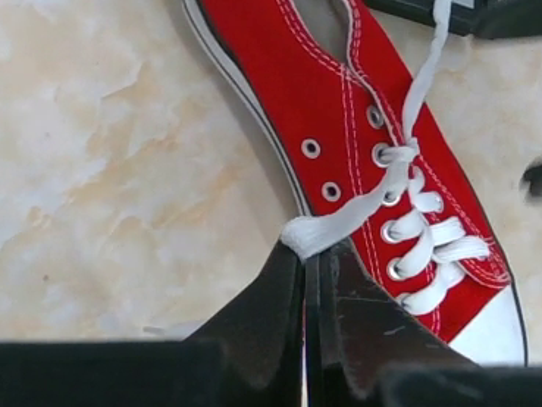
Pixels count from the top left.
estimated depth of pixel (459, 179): 0.28m
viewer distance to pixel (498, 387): 0.04m
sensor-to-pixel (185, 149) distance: 0.29m
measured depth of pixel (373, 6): 0.32m
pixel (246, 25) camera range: 0.24m
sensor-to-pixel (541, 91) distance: 0.37m
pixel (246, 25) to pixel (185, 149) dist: 0.07m
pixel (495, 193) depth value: 0.34m
